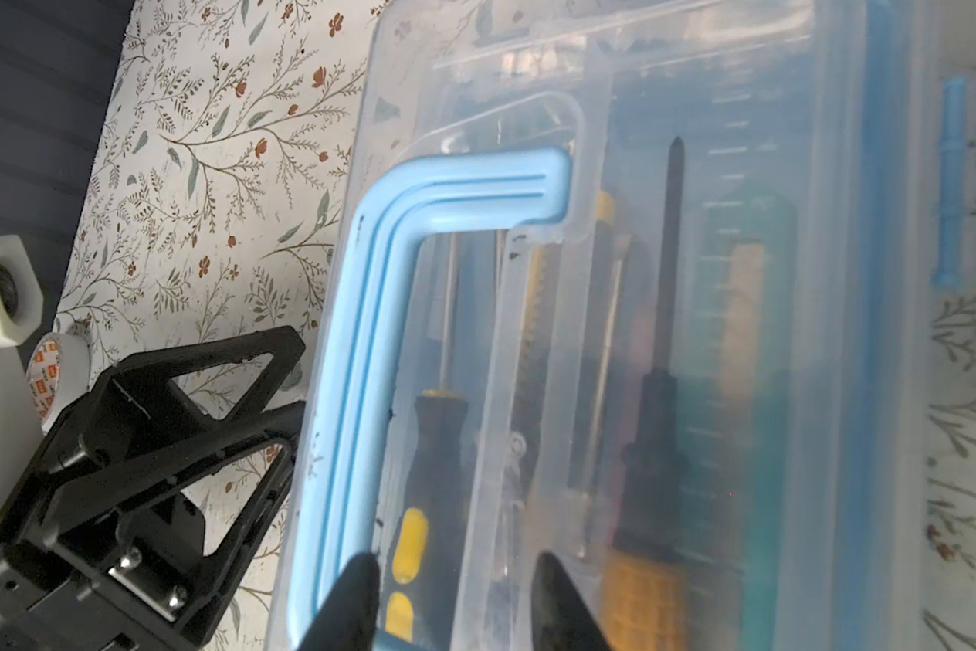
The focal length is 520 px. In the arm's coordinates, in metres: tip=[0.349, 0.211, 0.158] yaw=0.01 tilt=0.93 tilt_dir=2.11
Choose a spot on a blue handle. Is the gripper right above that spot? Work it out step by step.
Blue handle: at (358, 330)
Where the gripper would land: (651, 512)
Offset right in the image ≈ -0.028 m
Offset up in the image ≈ 0.047 m
Image right, in the arm's axes = (cos(yaw), sin(yaw)) = (cos(0.01), sin(0.01)) = (1.000, 0.010)
Image up, in the arm's axes = (-sin(yaw), cos(yaw)) = (-0.010, 1.000)
Move = offset right * image right + offset up * image up = -0.028 * (1.000, 0.010) + 0.047 * (-0.010, 1.000) = (-0.028, 0.047) m
Target = tip + move = (0.349, 0.211) + (-0.028, 0.047) = (0.321, 0.258) m
Distance to move = sqrt((-0.028)^2 + 0.047^2) = 0.055 m
Lined up (within 0.02 m)? 0.055 >= 0.02, so no
